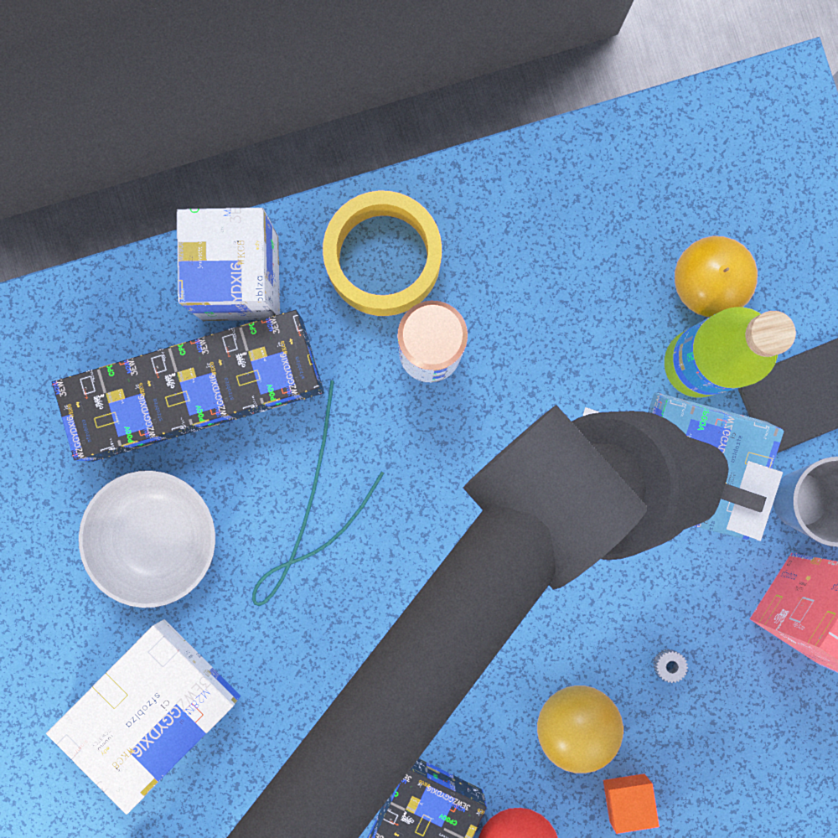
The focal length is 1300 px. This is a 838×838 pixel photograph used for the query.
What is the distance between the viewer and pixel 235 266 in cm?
100.1

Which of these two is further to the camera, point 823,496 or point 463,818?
point 823,496

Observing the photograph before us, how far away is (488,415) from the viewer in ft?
3.665

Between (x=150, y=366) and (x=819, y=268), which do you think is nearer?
(x=150, y=366)

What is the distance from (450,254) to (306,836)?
0.693 m

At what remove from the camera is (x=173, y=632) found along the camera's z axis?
109.3 centimetres

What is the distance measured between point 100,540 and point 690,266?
0.542 m

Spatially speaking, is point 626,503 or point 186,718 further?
point 186,718

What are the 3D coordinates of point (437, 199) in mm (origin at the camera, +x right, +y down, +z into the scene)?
(16, -190, 1125)

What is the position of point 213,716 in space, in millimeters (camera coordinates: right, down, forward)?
(-166, 241, 1054)

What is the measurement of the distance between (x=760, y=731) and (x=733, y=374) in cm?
33.6

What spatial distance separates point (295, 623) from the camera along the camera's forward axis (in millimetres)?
1108

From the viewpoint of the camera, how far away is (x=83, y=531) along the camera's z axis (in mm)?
1076

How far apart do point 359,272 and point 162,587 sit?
31.5 centimetres

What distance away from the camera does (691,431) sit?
787 millimetres

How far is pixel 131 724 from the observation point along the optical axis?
1053 millimetres

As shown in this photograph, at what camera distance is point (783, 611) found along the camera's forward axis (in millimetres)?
1041
